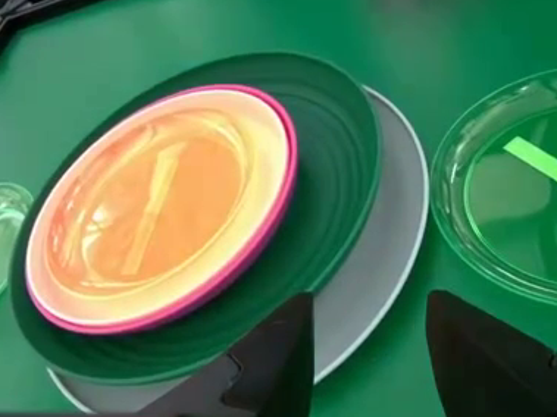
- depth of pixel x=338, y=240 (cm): 25
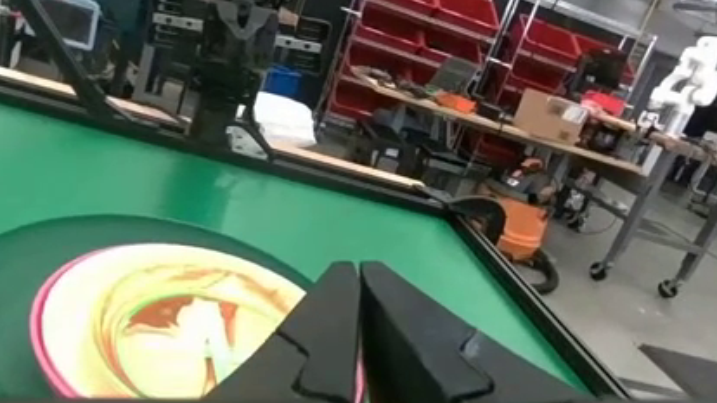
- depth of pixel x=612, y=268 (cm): 379
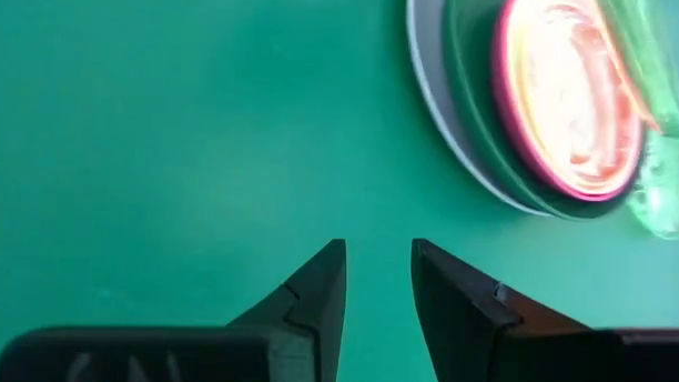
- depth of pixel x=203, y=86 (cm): 20
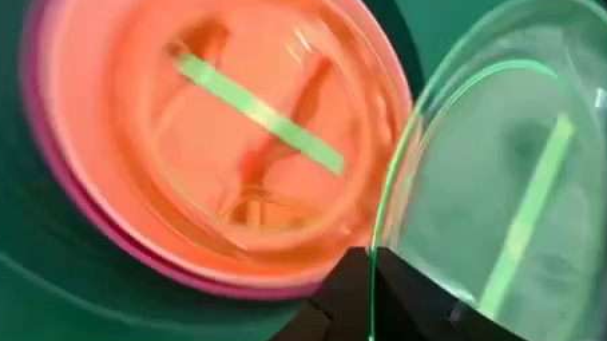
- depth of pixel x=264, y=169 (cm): 22
